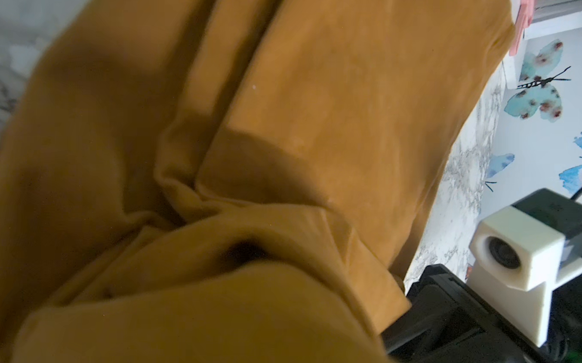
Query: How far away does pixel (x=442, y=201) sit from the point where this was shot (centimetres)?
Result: 39.3
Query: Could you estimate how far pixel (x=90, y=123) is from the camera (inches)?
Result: 2.5
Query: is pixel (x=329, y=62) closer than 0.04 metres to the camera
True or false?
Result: false
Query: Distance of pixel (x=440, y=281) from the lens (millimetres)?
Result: 219
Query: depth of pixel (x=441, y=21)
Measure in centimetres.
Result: 15.3
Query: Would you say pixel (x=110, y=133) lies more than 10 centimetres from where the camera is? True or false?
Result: false
